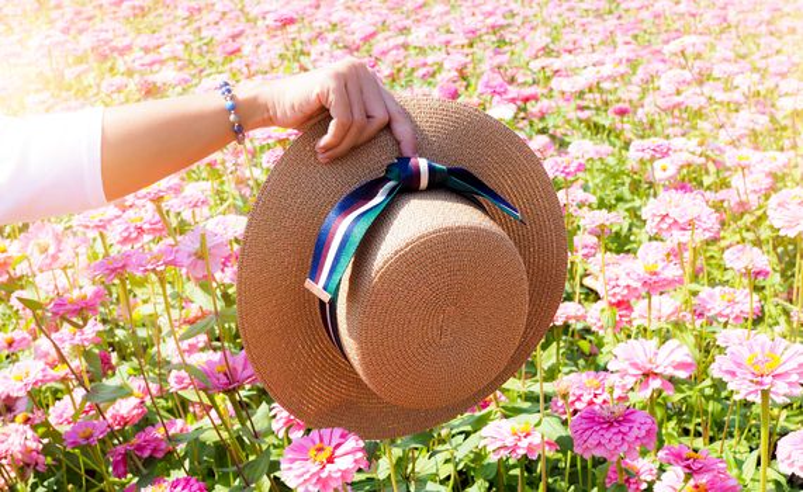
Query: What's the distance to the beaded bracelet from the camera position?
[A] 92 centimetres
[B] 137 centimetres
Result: B
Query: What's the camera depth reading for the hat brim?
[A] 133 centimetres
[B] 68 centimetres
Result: A
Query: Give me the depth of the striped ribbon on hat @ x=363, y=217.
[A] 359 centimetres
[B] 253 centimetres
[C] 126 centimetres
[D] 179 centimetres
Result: C
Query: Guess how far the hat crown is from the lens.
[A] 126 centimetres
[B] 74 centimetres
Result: A
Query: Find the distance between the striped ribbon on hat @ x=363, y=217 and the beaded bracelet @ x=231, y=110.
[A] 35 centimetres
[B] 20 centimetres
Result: B
